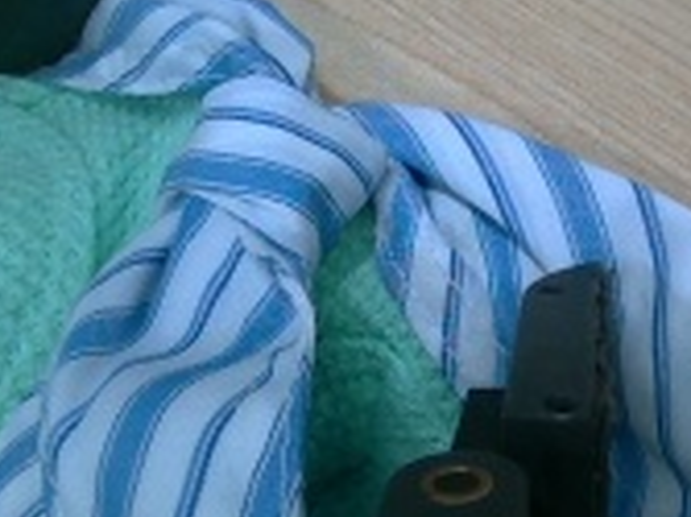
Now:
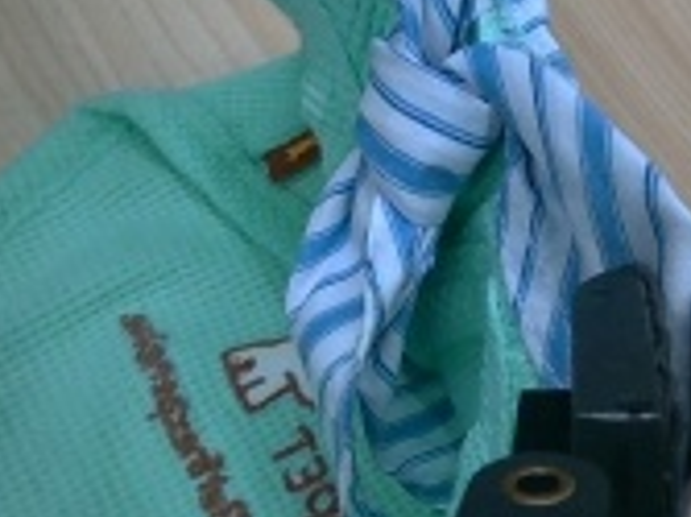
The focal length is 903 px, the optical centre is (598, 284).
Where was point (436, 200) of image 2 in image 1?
moved
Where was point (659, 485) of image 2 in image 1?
on the gripper
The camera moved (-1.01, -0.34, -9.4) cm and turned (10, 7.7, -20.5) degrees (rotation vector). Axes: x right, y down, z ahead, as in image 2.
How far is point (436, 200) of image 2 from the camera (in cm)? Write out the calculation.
Same point in image 1: it moved, so can't triangulate
Depth ≈ 10.4 cm
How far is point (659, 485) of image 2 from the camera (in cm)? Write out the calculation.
Same point in image 1: it moves with the camera, so can't triangulate
Depth ≈ 7.3 cm
